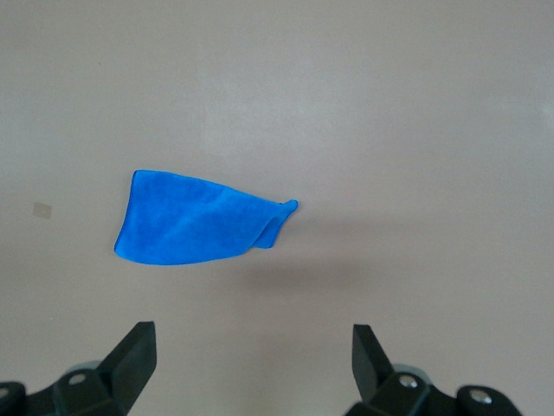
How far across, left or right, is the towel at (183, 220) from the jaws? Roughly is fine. left by 6 inches
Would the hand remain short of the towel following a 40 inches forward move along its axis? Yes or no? no
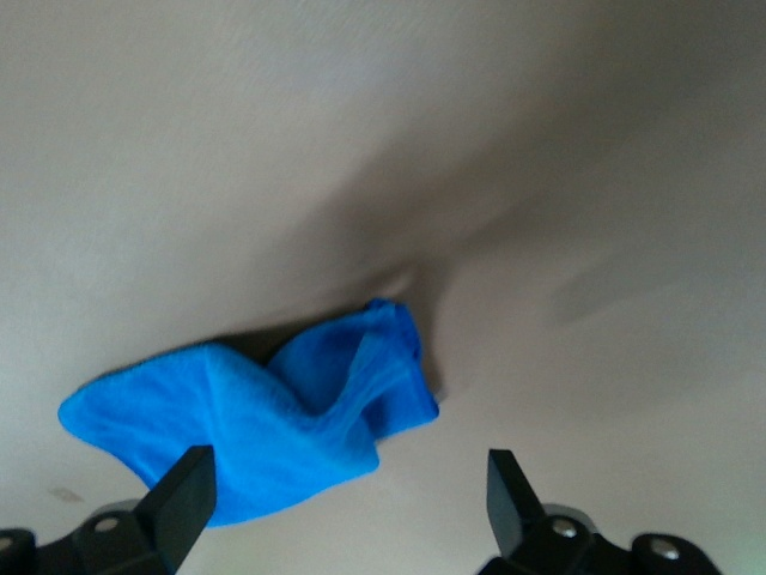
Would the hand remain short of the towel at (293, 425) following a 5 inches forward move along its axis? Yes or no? no
